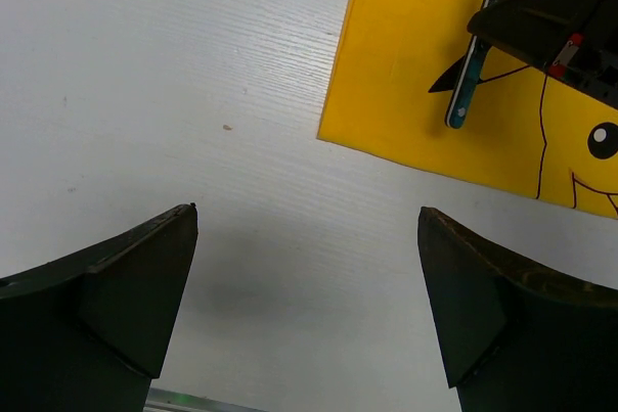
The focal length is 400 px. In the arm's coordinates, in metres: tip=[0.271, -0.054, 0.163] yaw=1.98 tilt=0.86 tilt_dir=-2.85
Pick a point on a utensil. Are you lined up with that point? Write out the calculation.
Utensil: pixel (472, 75)
Going straight down, the gripper lands at: (287, 185)
Offset right in the image ≈ 0.119 m
Offset up in the image ≈ 0.075 m
Image right, in the arm's axes = (cos(yaw), sin(yaw)) = (cos(1.98), sin(1.98)) = (-0.398, 0.917)
Image up, in the arm's axes = (-sin(yaw), cos(yaw)) = (-0.917, -0.398)
Move = offset right × image right + offset up × image up = 0.119 × (-0.398, 0.917) + 0.075 × (-0.917, -0.398) = (-0.116, 0.079) m
New position = tip + move = (0.271, -0.054) + (-0.116, 0.079) = (0.155, 0.025) m
Length of the move = √((-0.116)² + 0.079²) = 0.140 m
Lined up (within 0.02 m)? 0.140 ≥ 0.02, so no
